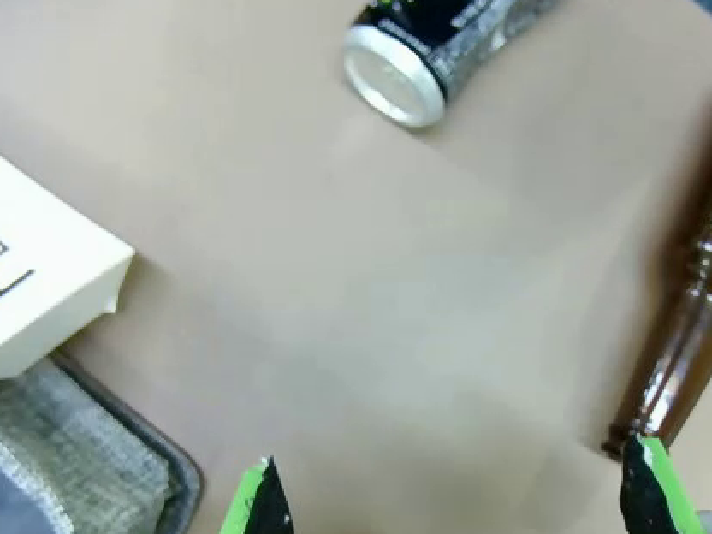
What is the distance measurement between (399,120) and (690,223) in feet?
0.426

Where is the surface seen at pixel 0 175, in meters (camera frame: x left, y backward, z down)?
(0.144, -0.223, -0.039)

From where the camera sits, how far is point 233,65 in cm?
27.3

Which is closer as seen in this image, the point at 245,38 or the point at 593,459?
the point at 593,459

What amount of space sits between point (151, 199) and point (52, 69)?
3.68 inches

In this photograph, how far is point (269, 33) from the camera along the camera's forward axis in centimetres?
27.6

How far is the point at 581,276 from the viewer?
0.256 m

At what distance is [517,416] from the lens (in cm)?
24.5

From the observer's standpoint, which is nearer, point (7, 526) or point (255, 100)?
point (7, 526)

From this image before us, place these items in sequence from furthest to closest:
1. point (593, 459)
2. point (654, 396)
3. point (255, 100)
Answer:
point (255, 100), point (593, 459), point (654, 396)

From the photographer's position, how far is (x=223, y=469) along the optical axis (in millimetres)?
241

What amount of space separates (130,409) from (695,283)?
23.3cm

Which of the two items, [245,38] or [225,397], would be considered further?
[245,38]

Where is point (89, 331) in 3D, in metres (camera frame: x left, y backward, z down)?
(0.115, -0.251, 0.025)

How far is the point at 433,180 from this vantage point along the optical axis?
0.263 m

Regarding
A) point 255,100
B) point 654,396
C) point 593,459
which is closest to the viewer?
point 654,396

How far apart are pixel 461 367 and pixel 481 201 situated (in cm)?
7.1

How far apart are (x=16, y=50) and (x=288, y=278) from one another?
191 mm

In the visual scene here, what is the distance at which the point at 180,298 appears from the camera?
0.833 ft

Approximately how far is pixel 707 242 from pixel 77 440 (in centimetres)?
24.2

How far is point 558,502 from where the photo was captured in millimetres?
238

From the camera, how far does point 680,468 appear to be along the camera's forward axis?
240 millimetres

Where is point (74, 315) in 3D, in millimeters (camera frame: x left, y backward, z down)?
(101, -209, 16)
